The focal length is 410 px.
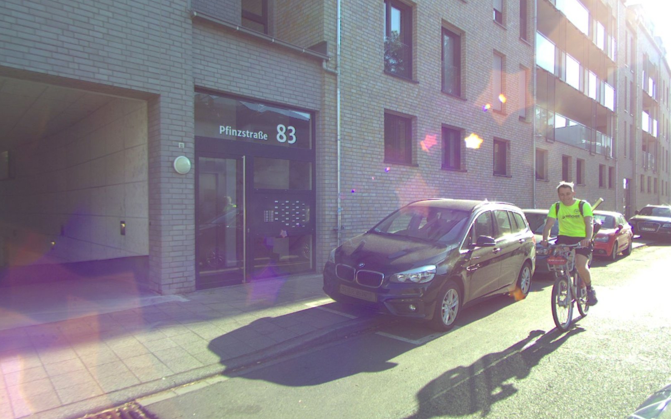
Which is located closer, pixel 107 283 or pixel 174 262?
pixel 174 262

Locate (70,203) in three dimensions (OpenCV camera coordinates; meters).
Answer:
(-6.93, -0.15, 10.42)

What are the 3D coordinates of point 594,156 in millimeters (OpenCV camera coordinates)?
(13487, -2674, 22394)

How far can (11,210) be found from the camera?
14.1 meters

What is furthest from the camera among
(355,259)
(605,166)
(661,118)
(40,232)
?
(661,118)

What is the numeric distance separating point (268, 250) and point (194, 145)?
413cm

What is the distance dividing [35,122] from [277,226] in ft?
23.7

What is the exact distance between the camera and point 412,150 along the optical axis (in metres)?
11.2

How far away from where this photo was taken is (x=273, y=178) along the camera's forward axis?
1032 cm

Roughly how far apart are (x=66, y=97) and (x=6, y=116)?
3.01m

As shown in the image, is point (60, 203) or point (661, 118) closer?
point (60, 203)

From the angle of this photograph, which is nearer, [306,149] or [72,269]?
[306,149]

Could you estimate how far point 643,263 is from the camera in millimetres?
11442

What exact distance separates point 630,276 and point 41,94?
41.4ft

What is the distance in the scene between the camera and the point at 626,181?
2728 centimetres

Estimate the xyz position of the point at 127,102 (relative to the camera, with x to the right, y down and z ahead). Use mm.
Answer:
(-3751, -1846, 7225)

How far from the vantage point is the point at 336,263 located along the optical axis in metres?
5.58

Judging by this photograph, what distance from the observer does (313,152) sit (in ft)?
28.5

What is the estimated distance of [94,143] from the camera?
875cm

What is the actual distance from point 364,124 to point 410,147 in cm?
215

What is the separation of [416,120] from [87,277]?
870 cm

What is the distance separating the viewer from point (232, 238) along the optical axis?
9252 mm

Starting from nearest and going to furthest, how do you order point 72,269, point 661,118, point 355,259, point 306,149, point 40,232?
point 355,259, point 306,149, point 72,269, point 40,232, point 661,118
